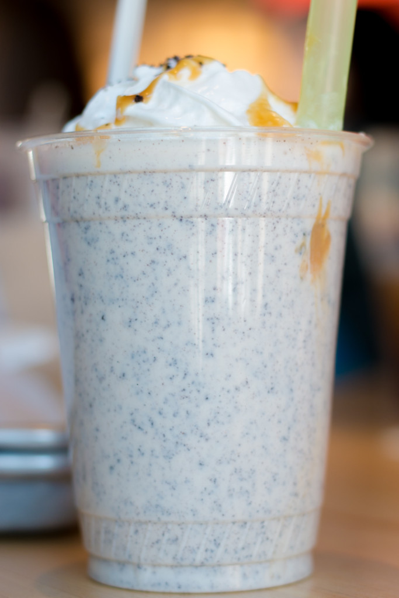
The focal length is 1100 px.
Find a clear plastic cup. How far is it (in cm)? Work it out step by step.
Position in the image: (198, 343)
Opposite edges: (195, 131), (198, 590)
Span in the image = √((198 - 195)² + (590 - 131)²) = 459 px
Real span ≈ 12.4 cm
Distance = focal length · real span / span in the image = 1100 · 12.4 / 459 = 29.7 cm
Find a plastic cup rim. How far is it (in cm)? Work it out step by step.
Position in the image: (196, 131)
Opposite edges: (17, 145), (371, 138)
Span in the image = √((371 - 17)² + (145 - 138)²) = 354 px
Real span ≈ 9.5 cm
Distance = focal length · real span / span in the image = 1100 · 9.5 / 354 = 29.5 cm
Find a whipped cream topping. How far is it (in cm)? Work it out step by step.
Position in the image: (186, 99)
Opposite edges: (64, 128), (294, 104)
Span in the image = √((294 - 64)² + (128 - 104)²) = 231 px
Real span ≈ 6.4 cm
Distance = focal length · real span / span in the image = 1100 · 6.4 / 231 = 30.5 cm
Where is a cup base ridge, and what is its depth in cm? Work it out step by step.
Position in the image: (201, 576)
Opposite edges: (90, 576), (310, 572)
Span in the image = √((310 - 90)² + (576 - 572)²) = 220 px
Real span ≈ 6.0 cm
Distance = focal length · real span / span in the image = 1100 · 6.0 / 220 = 30.0 cm
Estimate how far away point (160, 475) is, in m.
0.296
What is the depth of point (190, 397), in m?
0.293
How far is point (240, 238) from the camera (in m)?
0.293
